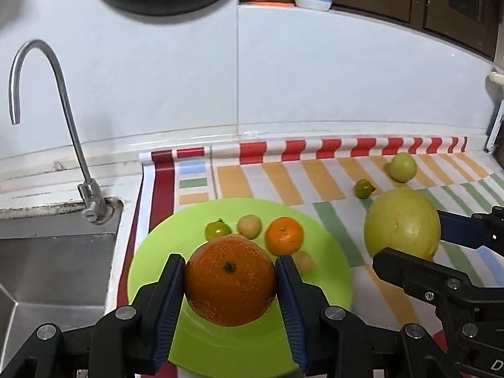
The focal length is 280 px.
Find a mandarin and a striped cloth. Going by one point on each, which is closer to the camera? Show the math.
Mandarin: pixel (283, 235), depth ≈ 27.3 cm
Striped cloth: pixel (323, 179), depth ≈ 41.1 cm
Depths: 27.3 < 41.1
Closer: mandarin
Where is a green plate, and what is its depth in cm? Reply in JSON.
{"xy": [233, 353], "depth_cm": 19.6}
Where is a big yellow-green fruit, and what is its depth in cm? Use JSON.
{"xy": [402, 223], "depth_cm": 12.2}
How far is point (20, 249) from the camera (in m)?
0.319
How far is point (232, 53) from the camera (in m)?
0.353
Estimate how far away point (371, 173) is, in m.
0.424
